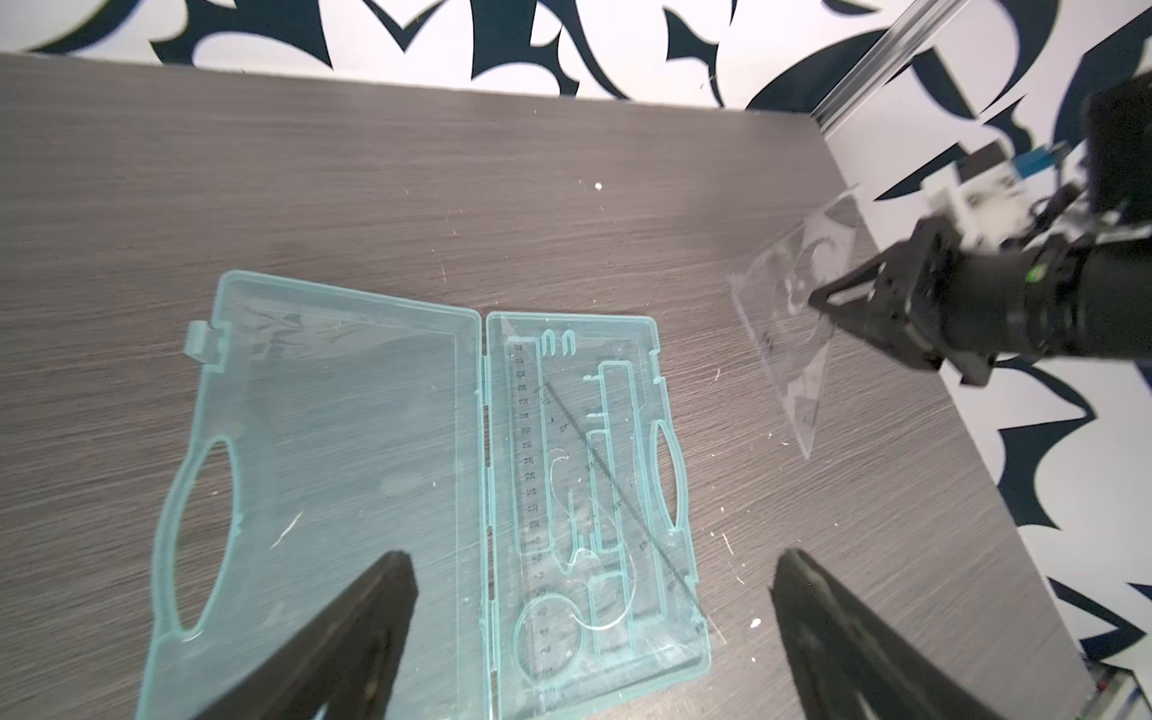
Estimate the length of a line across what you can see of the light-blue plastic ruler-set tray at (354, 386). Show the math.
True size ≈ 33.9 cm
Opposite edges: (169, 495), (687, 495)
Size in pixels = 687 − 169 = 518 px
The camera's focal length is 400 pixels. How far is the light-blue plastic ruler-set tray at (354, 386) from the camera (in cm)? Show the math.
Distance from the camera = focal length × true size / size in pixels = 400 × 33.9 / 518 = 26.2 cm
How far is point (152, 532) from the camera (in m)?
0.22
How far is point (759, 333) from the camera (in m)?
0.43
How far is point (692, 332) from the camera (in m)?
0.40
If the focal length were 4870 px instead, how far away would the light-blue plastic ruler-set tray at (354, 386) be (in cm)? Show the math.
Distance from the camera = focal length × true size / size in pixels = 4870 × 33.9 / 518 = 318.7 cm
